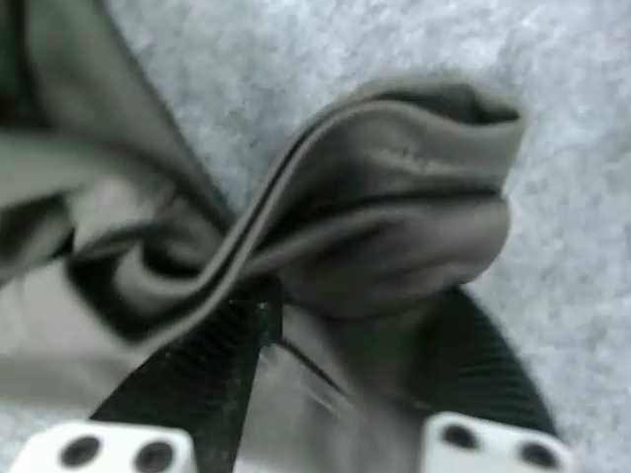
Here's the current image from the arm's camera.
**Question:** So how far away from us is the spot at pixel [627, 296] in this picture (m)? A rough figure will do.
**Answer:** 0.14 m

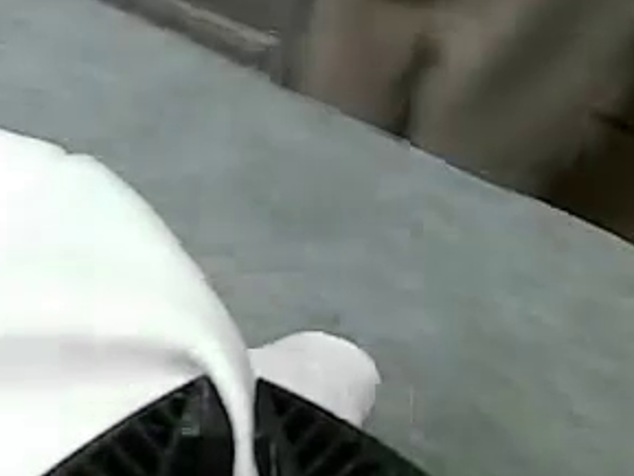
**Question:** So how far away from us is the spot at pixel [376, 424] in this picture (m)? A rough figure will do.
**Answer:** 0.42 m

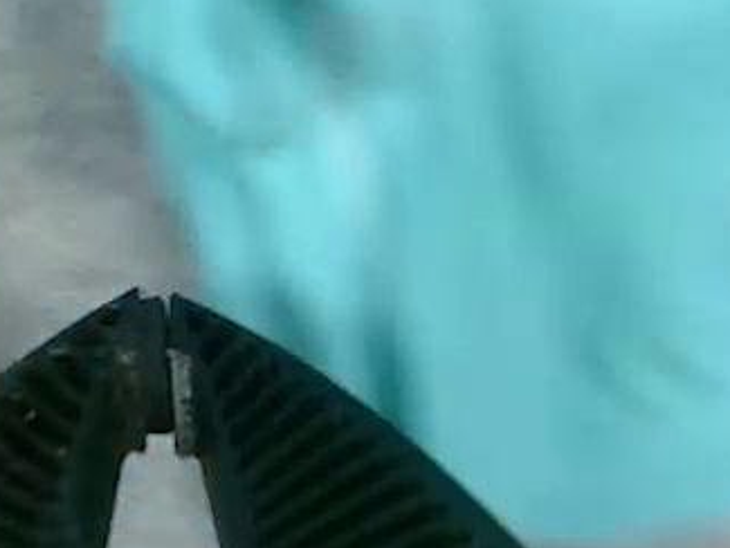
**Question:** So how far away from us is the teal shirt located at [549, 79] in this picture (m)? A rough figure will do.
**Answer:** 0.17 m

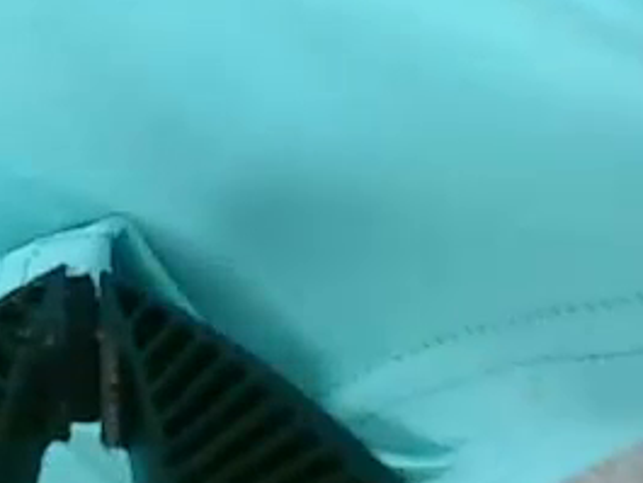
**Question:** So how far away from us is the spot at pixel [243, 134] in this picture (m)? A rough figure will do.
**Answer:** 0.14 m

